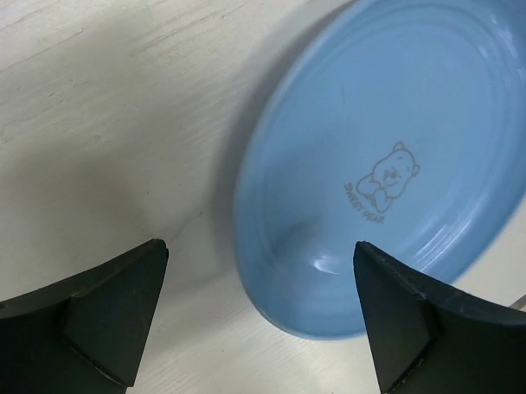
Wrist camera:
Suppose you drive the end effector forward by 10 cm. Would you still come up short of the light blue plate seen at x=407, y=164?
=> No
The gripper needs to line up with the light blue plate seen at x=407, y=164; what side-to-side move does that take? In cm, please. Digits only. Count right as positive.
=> 8.5
